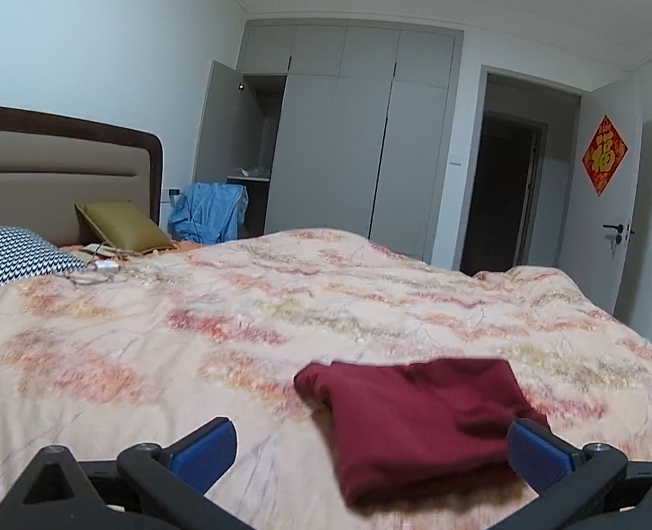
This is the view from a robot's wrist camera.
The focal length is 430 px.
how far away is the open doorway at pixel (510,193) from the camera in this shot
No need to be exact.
Around 4.4 m.
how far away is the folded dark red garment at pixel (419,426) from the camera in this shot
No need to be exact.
Around 0.4 m.
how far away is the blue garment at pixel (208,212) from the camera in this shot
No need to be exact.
Around 2.8 m.
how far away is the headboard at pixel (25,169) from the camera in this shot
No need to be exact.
Around 1.3 m.
